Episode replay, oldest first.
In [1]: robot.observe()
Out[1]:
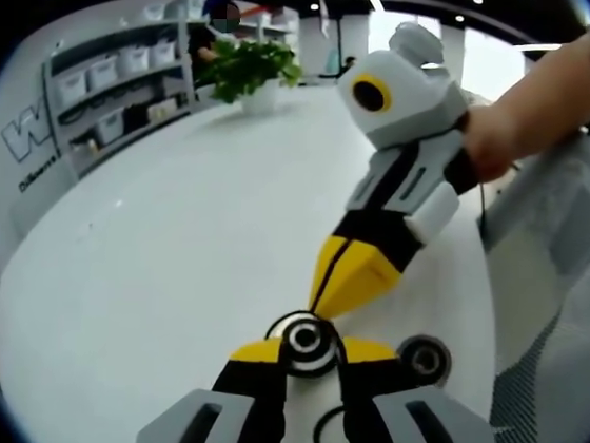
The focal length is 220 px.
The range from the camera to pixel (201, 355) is 133 mm.
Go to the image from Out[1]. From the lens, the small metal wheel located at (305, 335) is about 121 mm away.
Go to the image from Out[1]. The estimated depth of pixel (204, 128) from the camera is 683 mm.
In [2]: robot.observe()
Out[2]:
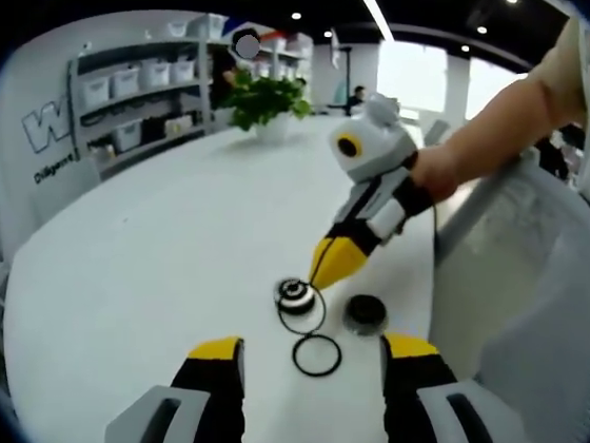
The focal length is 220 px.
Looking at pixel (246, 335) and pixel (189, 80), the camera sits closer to pixel (246, 335).
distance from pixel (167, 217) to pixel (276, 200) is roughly 227 mm
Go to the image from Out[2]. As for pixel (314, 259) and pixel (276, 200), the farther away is pixel (276, 200).
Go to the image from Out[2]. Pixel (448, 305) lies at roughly 265 mm from the camera.
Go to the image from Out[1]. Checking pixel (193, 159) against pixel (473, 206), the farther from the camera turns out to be pixel (193, 159).
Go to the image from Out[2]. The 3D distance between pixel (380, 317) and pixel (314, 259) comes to 86 mm.
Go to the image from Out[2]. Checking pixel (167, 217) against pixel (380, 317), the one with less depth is pixel (380, 317).
